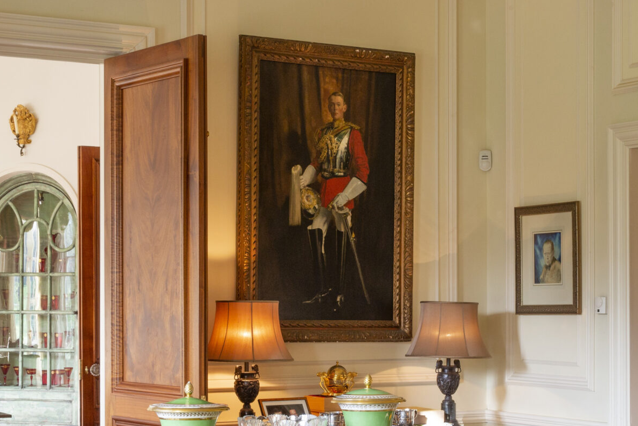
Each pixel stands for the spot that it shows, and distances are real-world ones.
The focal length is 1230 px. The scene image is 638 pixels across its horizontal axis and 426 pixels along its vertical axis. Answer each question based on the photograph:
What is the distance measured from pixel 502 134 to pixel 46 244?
4836mm

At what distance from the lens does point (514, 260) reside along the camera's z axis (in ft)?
21.0

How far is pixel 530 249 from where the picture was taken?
6.31m

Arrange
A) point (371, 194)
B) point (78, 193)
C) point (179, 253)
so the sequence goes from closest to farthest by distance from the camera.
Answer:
point (179, 253)
point (371, 194)
point (78, 193)

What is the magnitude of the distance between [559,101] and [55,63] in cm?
493

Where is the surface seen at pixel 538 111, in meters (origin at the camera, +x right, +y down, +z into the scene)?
(1.12, -0.52, 6.32)

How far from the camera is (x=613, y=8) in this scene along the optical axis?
5952 millimetres

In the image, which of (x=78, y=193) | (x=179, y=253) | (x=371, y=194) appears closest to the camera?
(x=179, y=253)

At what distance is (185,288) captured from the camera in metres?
5.26

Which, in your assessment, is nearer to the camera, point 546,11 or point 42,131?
point 546,11

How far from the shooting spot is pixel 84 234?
28.9 feet

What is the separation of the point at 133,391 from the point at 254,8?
6.45 feet

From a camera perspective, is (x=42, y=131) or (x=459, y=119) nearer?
(x=459, y=119)

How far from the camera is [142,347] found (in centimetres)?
554

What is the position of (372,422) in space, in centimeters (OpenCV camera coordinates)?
(16, 63, 367)

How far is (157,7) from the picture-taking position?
5.93 meters

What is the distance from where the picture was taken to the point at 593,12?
6045 millimetres

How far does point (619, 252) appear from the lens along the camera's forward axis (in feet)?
19.1

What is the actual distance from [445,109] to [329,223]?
0.92m

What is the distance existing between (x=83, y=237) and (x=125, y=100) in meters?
3.20

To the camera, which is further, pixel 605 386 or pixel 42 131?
pixel 42 131

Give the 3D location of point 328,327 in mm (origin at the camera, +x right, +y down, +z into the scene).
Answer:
(48, 571, 6135)

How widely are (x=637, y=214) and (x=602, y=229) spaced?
0.19m
